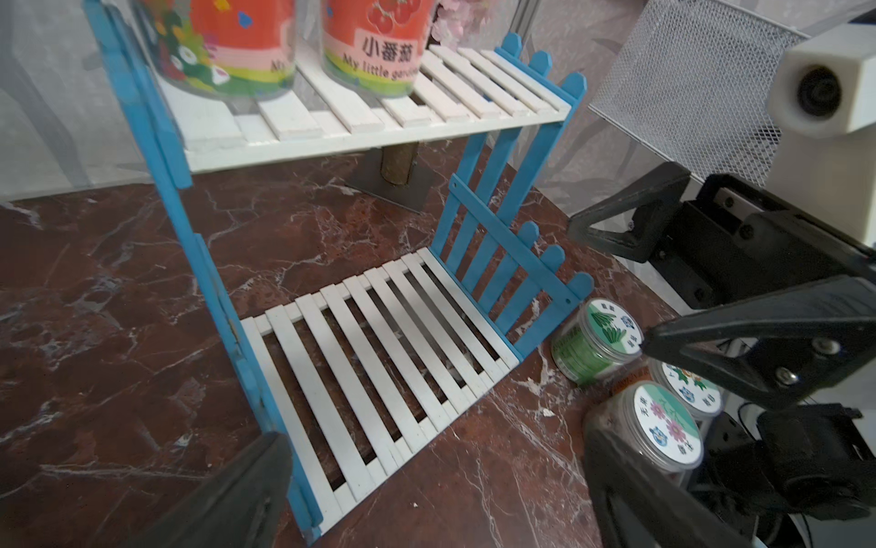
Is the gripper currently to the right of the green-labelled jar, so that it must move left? Nope
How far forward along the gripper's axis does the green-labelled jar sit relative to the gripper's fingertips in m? 0.244 m
